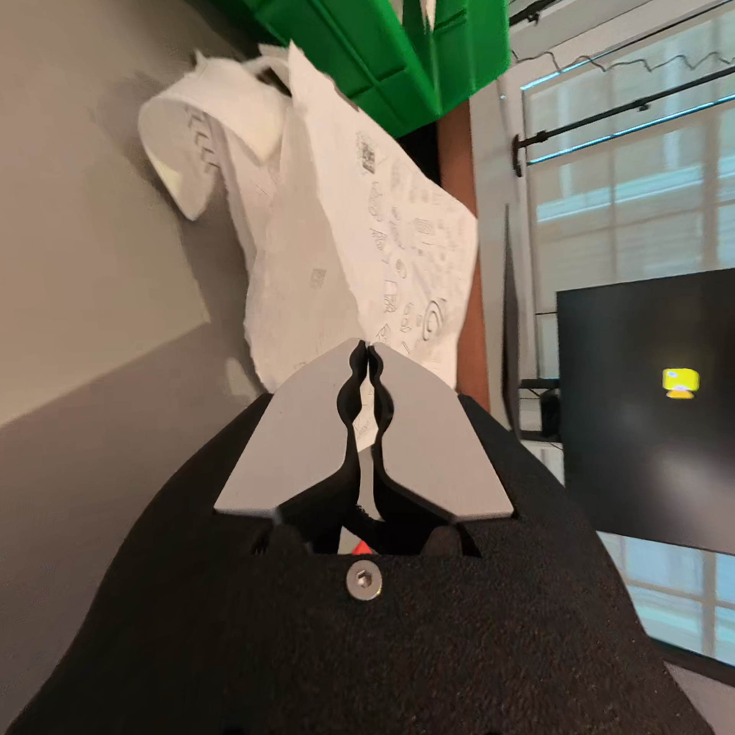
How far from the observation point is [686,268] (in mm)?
2760

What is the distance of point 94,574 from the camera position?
108 millimetres

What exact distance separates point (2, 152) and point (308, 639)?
154 mm

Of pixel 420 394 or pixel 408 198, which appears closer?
pixel 420 394

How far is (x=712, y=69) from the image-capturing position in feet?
8.162

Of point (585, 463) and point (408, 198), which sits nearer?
point (408, 198)

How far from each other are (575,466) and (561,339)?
89.9 cm

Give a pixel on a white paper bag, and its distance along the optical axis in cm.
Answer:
(358, 246), 14.4 cm

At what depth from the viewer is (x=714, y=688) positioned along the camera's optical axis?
0.445 meters

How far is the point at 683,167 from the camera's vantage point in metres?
2.675

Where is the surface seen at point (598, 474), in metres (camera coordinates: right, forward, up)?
(1.582, 2.108, -0.734)

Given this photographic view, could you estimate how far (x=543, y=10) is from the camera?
2622 mm

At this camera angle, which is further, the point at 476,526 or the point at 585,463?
the point at 585,463

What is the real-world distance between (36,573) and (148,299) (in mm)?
98

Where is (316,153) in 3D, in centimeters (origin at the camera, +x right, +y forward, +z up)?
(-2.0, 12.4, 8.6)

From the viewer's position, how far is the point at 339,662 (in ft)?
0.135

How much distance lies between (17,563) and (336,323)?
0.132 m

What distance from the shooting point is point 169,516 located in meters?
0.062
